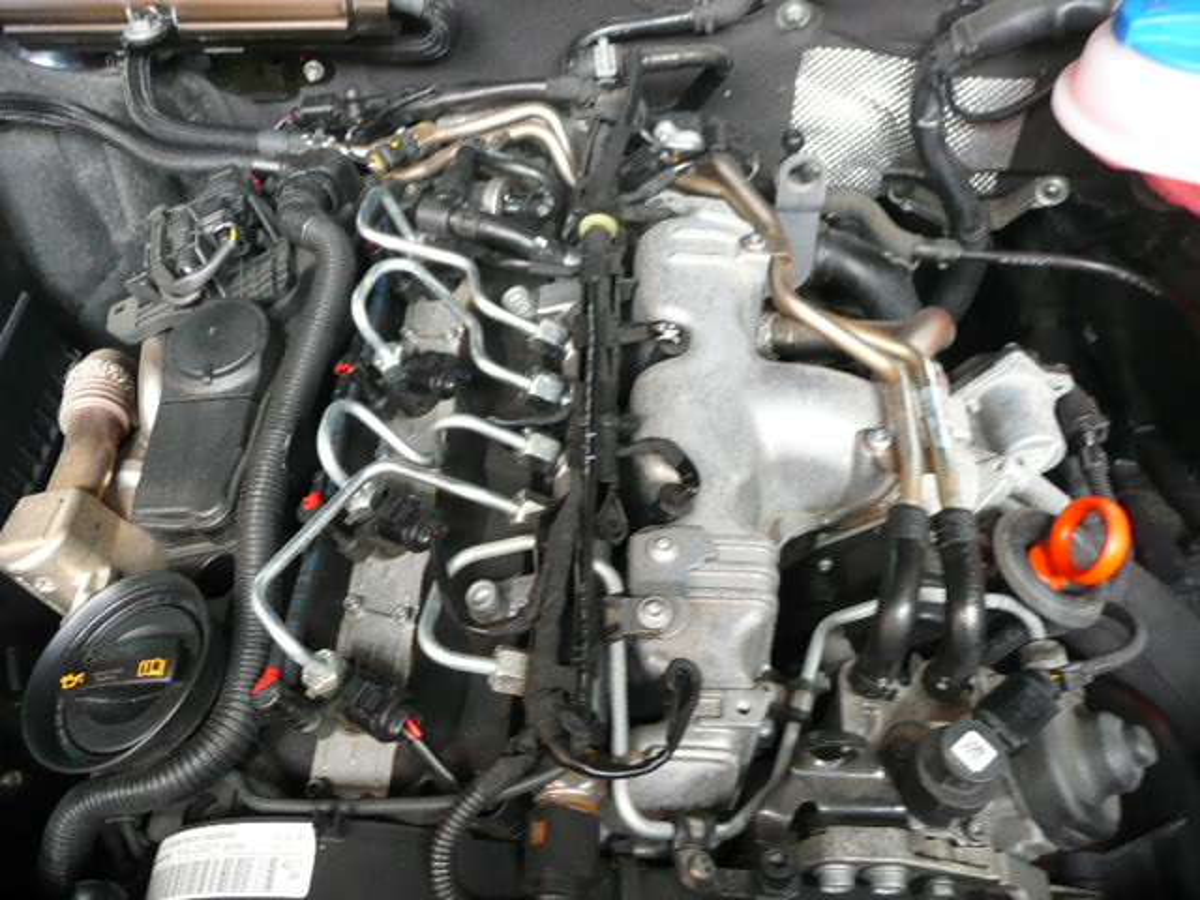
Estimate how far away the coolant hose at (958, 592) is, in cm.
40.5
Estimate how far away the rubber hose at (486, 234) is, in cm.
57.9
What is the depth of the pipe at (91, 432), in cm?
55.2
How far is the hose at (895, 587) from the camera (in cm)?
47.0
